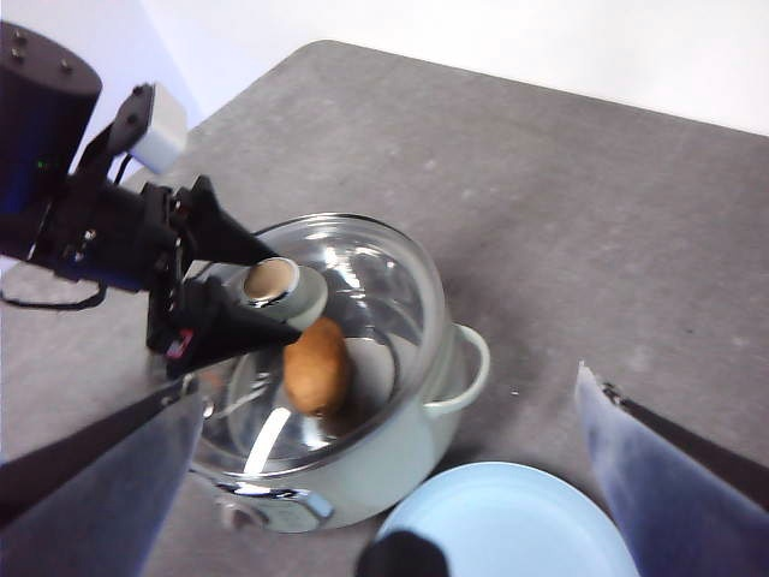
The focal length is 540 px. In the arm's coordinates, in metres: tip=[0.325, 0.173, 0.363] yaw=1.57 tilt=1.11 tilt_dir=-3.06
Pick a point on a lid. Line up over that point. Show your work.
Lid: pixel (371, 281)
Going straight down, the gripper lands: below the image
Offset right in the image ~ -0.061 m
Offset up in the image ~ 0.270 m
Image right, in the arm's axes = (cos(yaw), sin(yaw)) = (cos(1.57), sin(1.57)) = (0.001, 1.000)
Image up, in the arm's axes = (-sin(yaw), cos(yaw)) = (-1.000, 0.001)
Move = offset right * image right + offset up * image up = -0.061 * (0.001, 1.000) + 0.270 * (-1.000, 0.001) = (-0.270, -0.061) m
Goal = tip + move = (0.325, 0.173) + (-0.270, -0.061) = (0.055, 0.112) m
Length of the move = sqrt((-0.270)**2 + (-0.061)**2) = 0.277 m
Lined up to begin with (within 0.02 m)? 0.277 >= 0.02, so no
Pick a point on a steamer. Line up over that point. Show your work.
Steamer: pixel (397, 445)
Going straight down, the gripper lands: below the image
Offset right in the image ~ -0.036 m
Offset up in the image ~ 0.103 m
Image right, in the arm's axes = (cos(yaw), sin(yaw)) = (cos(1.57), sin(1.57)) = (0.001, 1.000)
Image up, in the arm's axes = (-sin(yaw), cos(yaw)) = (-1.000, 0.001)
Move = offset right * image right + offset up * image up = -0.036 * (0.001, 1.000) + 0.103 * (-1.000, 0.001) = (-0.103, -0.036) m
Goal = tip + move = (0.325, 0.173) + (-0.103, -0.036) = (0.222, 0.137) m
Length of the move = sqrt((-0.103)**2 + (-0.036)**2) = 0.109 m
Lined up to begin with (within 0.02 m)? 0.109 >= 0.02, so no
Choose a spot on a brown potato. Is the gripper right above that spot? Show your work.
Brown potato: pixel (316, 367)
Going straight down, the gripper lands: below the image
Offset right in the image ~ -0.100 m
Offset up in the image ~ 0.170 m
Image right, in the arm's axes = (cos(yaw), sin(yaw)) = (cos(1.57), sin(1.57)) = (0.001, 1.000)
Image up, in the arm's axes = (-sin(yaw), cos(yaw)) = (-1.000, 0.001)
Move = offset right * image right + offset up * image up = -0.100 * (0.001, 1.000) + 0.170 * (-1.000, 0.001) = (-0.170, -0.100) m
Goal = tip + move = (0.325, 0.173) + (-0.170, -0.100) = (0.155, 0.073) m
Length of the move = sqrt((-0.170)**2 + (-0.100)**2) = 0.197 m
Lined up (within 0.02 m)? 0.197 >= 0.02, so no
